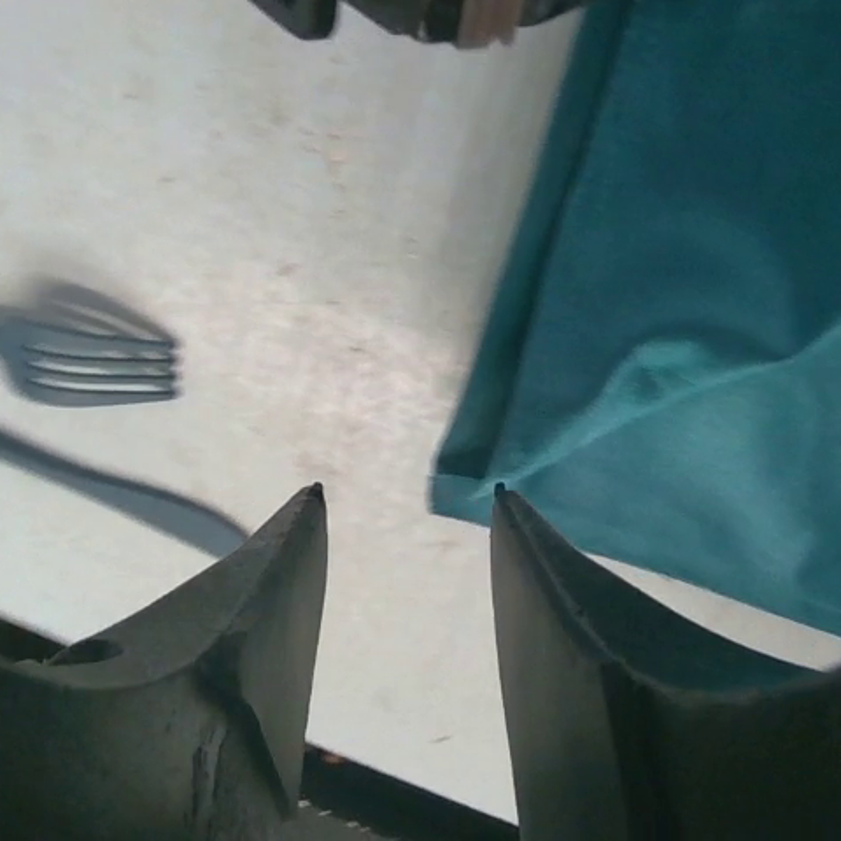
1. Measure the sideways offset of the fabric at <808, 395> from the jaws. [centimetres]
Right by 8.8 cm.
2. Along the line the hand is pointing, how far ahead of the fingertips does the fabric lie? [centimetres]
2.7 cm.
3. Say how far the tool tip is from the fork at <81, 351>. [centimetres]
10.5 cm.
